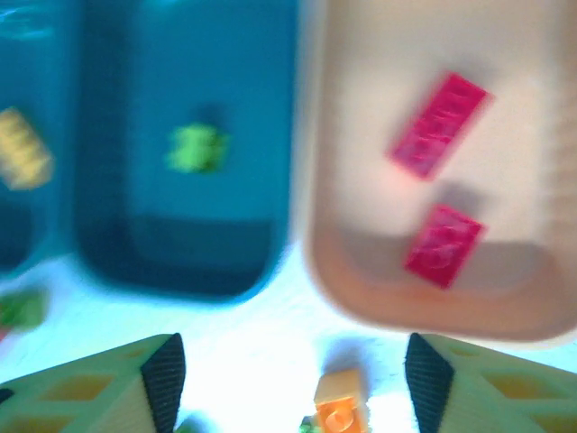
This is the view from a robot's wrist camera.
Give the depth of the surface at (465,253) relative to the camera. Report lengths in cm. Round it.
around 22 cm
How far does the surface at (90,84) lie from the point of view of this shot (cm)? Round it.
around 26 cm
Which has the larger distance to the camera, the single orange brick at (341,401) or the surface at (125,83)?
the surface at (125,83)
